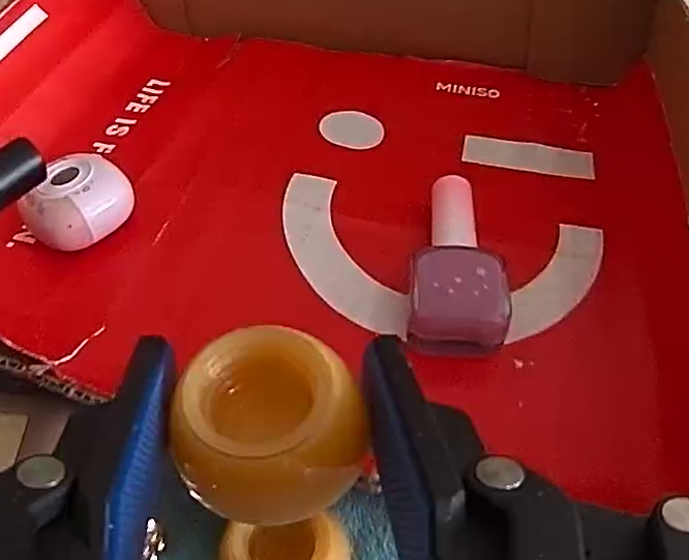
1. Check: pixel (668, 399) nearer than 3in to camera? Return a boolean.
false
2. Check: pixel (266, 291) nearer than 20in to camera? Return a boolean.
true
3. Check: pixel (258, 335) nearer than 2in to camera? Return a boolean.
false
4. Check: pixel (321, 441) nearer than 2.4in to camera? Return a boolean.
false
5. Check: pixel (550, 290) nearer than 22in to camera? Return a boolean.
true
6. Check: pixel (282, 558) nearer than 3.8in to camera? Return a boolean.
false
